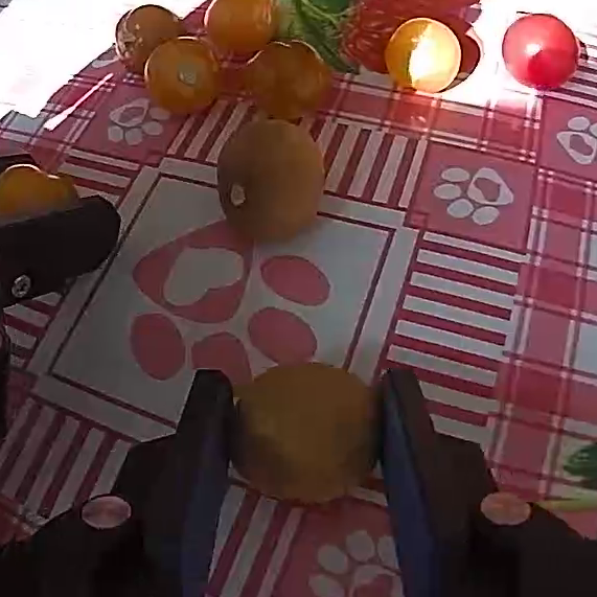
[request] Camera-to-round yellow-brown fruit at (x=307, y=433) range in cm? No need to be exact.
[reply] 11 cm.
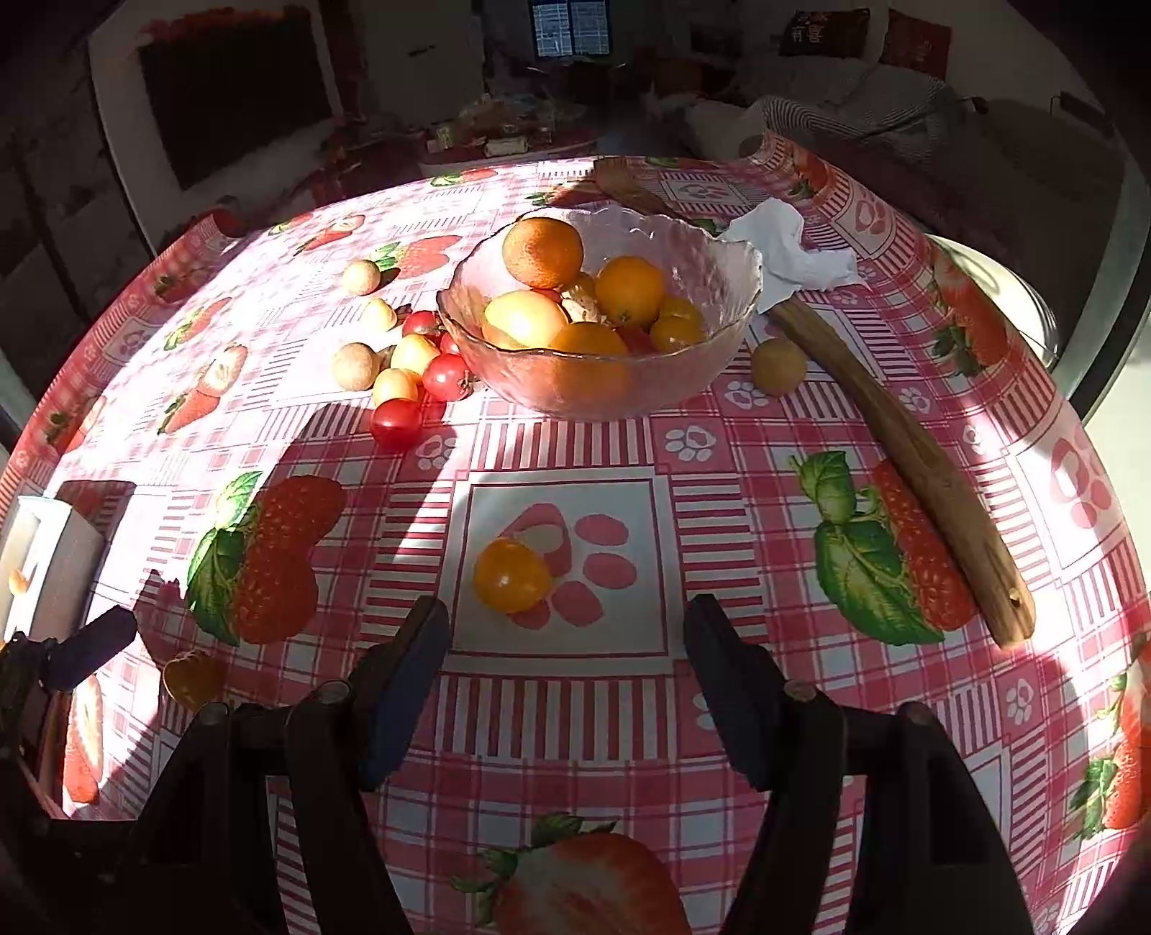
[request] Camera-to-smooth round yellow-orange fruit at (x=511, y=576) range in cm? No need to be exact.
[reply] 12 cm.
